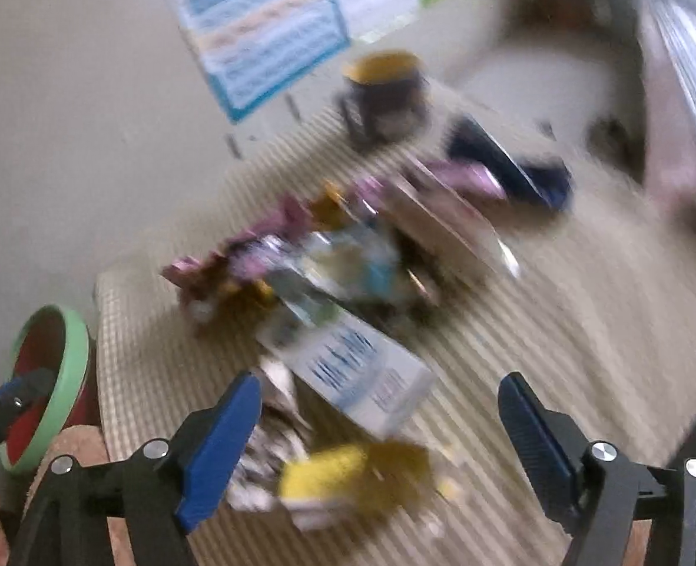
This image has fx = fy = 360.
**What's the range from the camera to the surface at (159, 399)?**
It's about 27.8 centimeters away.

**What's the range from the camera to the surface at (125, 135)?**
It's about 50.0 centimeters away.

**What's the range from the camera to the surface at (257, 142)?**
It's about 72.9 centimeters away.

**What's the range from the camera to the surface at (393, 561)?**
It's about 16.8 centimeters away.

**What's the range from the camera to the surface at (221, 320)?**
It's about 30.8 centimeters away.

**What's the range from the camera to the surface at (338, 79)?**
It's about 82.4 centimeters away.

